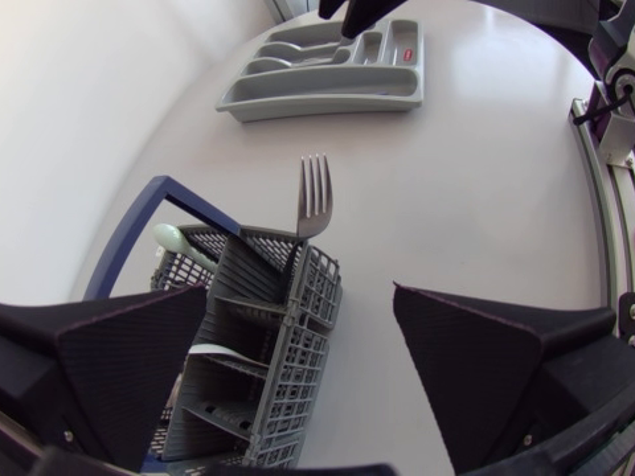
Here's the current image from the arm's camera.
Is it more than 50cm from the camera to the surface at 299,312? (yes/no)

No

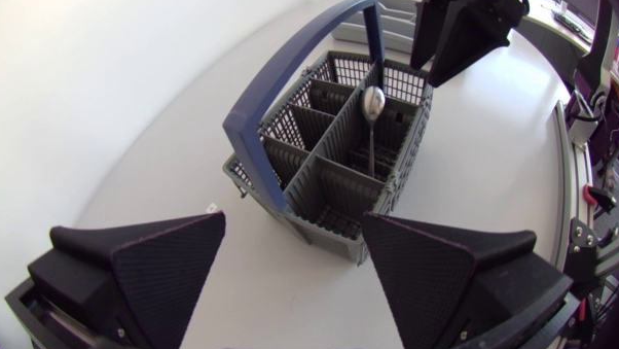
Is it more than 20cm from the camera to the surface at 97,105? (yes/no)

Yes

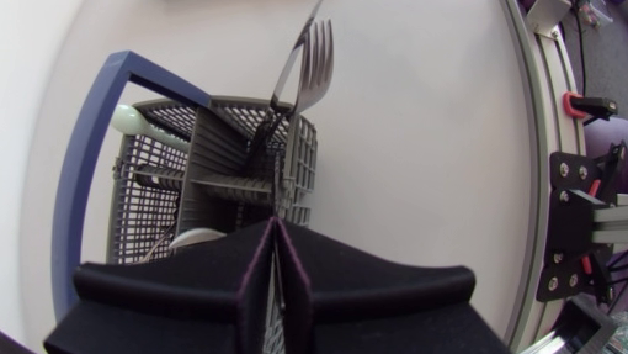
Is it more than 10cm from the camera to the surface at 43,236? (yes/no)

Yes

